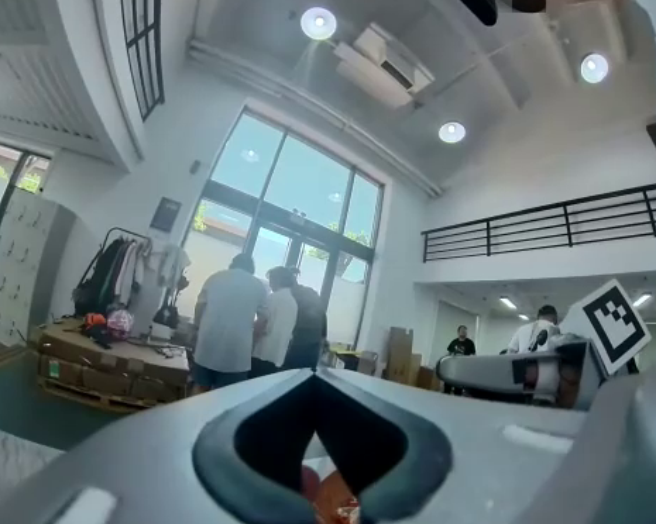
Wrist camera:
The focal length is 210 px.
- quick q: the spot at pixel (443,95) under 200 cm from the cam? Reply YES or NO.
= NO
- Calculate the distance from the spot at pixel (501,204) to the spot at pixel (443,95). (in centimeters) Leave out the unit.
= 244
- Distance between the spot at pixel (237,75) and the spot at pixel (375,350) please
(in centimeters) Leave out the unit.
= 540
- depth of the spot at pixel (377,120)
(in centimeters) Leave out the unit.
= 424
